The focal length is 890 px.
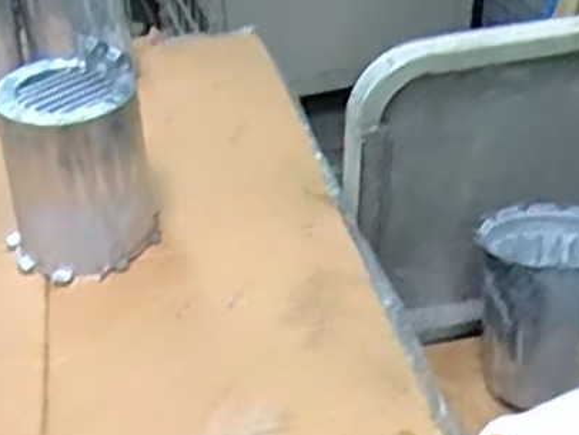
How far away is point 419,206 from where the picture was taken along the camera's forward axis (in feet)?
2.209

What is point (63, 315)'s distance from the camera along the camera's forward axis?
545 millimetres

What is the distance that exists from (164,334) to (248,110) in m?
0.247

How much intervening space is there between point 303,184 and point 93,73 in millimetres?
170

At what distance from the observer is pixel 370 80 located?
1.875 feet

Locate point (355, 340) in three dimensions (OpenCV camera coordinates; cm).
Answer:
(3.8, 7.0, 51.6)

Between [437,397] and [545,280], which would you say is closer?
[437,397]

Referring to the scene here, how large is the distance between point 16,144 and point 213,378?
18.5 cm

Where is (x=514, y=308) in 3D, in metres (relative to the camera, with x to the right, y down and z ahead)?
(0.145, 0.059, 0.590)

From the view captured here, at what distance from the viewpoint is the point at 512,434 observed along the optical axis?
376 mm

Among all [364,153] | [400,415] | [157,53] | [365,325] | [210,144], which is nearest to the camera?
[400,415]

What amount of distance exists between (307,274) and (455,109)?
16.3 cm

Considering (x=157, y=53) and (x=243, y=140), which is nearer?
(x=243, y=140)

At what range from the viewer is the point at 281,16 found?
6.780 feet

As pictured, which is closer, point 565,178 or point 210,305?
point 210,305

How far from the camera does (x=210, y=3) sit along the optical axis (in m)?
1.952

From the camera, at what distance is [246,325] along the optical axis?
0.526 m

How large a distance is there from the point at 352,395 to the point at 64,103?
0.797 feet

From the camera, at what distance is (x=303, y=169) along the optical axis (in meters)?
0.650

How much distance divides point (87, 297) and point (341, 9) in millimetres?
1699

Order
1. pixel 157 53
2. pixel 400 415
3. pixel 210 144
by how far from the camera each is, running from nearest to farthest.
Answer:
pixel 400 415 < pixel 210 144 < pixel 157 53

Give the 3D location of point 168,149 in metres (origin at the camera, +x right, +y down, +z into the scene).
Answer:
(-0.090, -0.051, 0.665)

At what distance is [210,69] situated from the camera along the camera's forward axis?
777mm
